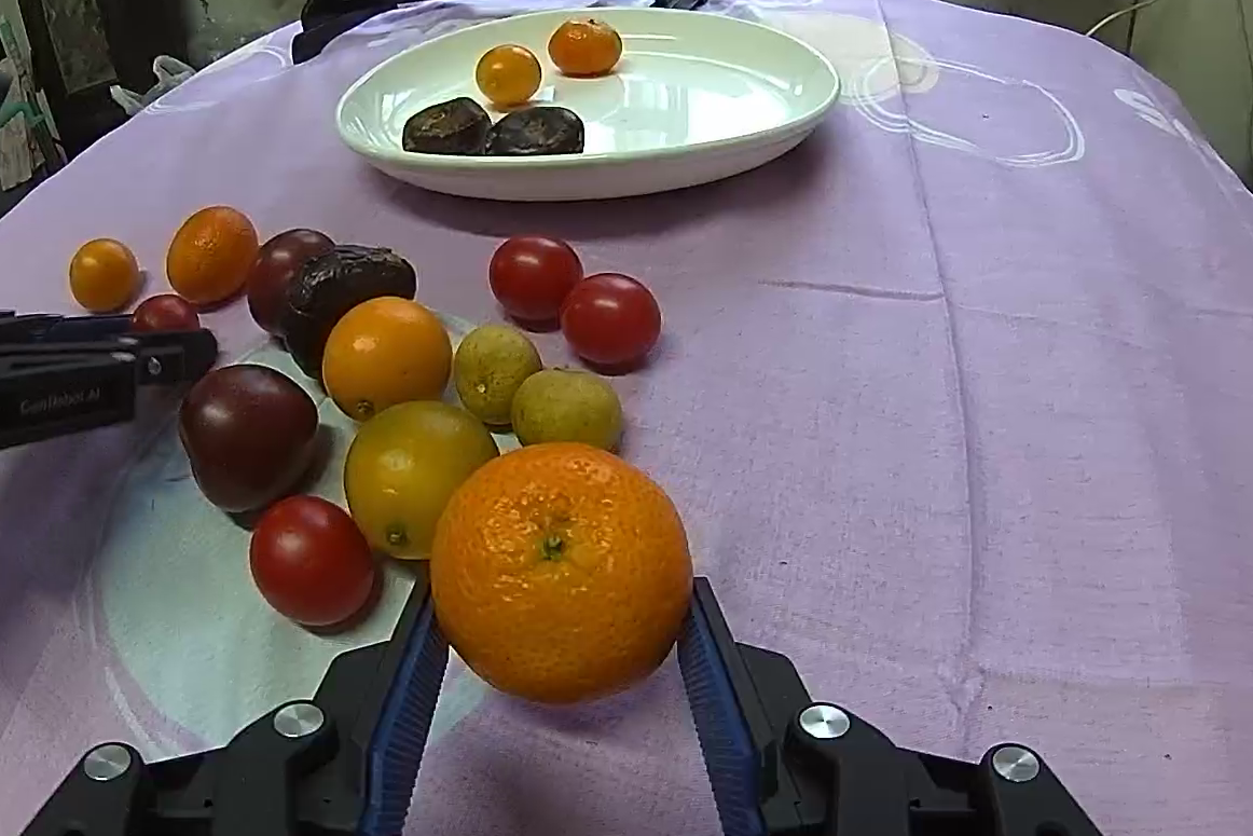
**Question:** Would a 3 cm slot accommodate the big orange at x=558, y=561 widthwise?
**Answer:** No.

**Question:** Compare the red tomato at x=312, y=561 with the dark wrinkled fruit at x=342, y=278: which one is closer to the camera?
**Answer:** The red tomato.

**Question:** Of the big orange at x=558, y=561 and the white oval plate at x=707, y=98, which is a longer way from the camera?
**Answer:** The white oval plate.

